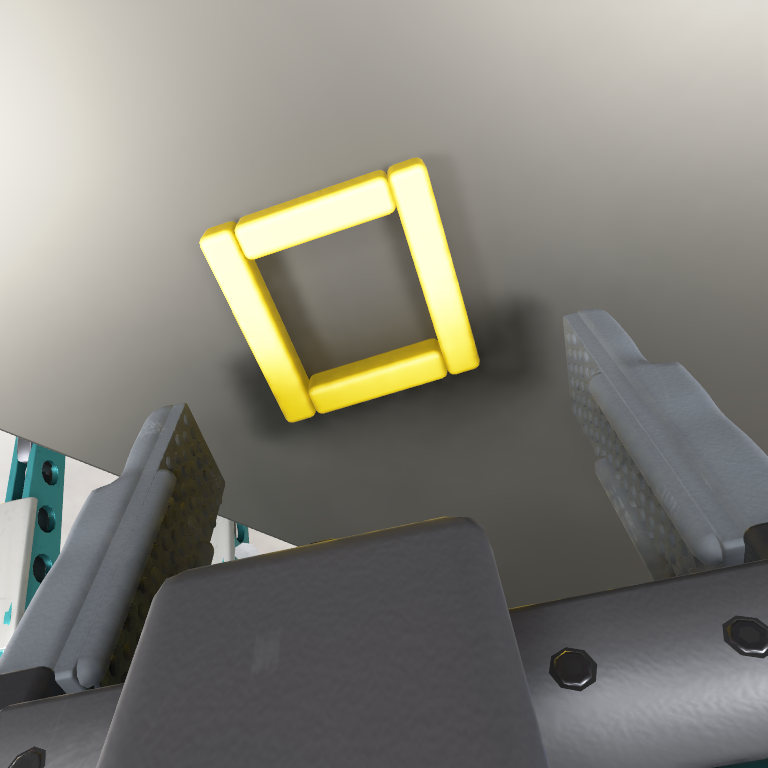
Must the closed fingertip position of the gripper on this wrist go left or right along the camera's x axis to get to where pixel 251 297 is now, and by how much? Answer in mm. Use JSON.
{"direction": "left", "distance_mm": 32}

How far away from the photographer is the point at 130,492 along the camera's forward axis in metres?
0.125

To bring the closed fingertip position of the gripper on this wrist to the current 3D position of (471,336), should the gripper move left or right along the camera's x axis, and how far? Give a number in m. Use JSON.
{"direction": "right", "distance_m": 0.023}

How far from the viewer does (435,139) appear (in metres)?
0.143

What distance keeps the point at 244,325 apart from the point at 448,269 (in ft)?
0.173

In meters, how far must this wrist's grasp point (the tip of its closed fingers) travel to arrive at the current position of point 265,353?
0.033

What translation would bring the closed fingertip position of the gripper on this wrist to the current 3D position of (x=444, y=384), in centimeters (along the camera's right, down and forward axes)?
(1.8, -0.5, 2.0)

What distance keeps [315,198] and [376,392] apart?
54 millimetres

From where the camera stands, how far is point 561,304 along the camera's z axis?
167 mm

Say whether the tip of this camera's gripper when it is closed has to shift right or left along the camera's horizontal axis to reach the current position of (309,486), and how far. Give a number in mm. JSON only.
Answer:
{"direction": "left", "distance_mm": 23}

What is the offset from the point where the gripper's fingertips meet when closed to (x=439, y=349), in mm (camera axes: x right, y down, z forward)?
(15, -14, 6)

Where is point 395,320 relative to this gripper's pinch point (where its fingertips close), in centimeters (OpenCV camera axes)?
(0.3, -2.2, 0.9)

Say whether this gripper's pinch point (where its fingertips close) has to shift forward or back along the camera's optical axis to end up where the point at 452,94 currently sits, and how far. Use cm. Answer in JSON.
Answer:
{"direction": "back", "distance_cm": 2.0}

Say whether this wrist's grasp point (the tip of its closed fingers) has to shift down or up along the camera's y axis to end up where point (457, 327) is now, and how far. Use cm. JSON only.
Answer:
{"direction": "up", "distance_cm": 2.0}

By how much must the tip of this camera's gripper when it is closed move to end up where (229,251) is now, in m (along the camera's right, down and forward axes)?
(-0.036, -0.036, -0.013)

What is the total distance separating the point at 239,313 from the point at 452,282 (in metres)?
0.053

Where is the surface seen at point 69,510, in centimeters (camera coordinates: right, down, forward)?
(-67.1, 27.0, 131.2)

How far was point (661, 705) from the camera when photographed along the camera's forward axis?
0.058 metres

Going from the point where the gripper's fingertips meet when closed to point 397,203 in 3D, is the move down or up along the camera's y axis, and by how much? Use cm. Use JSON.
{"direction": "up", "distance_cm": 4.7}

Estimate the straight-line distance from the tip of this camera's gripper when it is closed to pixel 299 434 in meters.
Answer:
0.038
